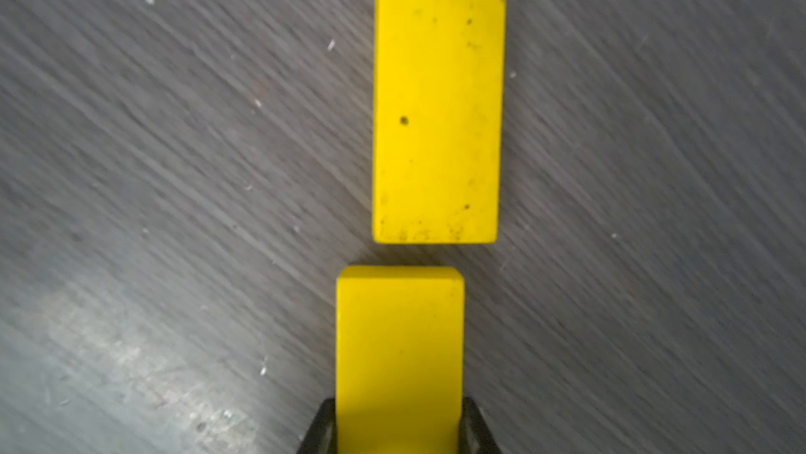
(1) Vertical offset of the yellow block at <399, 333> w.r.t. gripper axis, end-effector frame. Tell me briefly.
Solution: 0.029m up in the wrist view.
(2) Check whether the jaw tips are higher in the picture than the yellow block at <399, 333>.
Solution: No.
